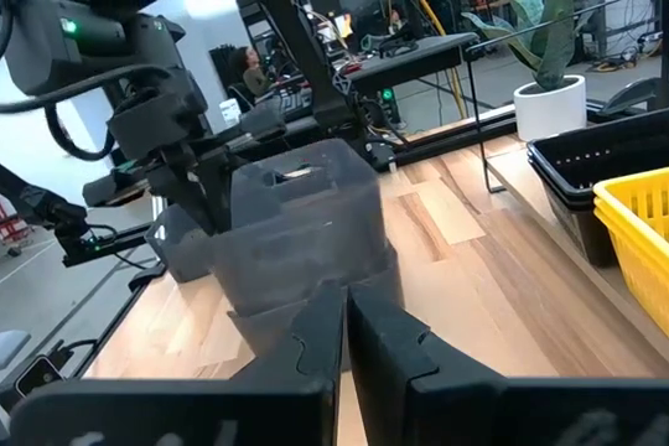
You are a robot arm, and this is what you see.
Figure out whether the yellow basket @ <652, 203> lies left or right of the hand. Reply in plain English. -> Right, judging by the image.
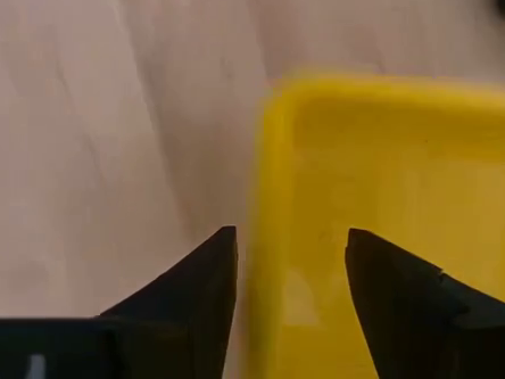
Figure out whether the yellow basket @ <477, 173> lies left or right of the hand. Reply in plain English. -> Right, judging by the image.
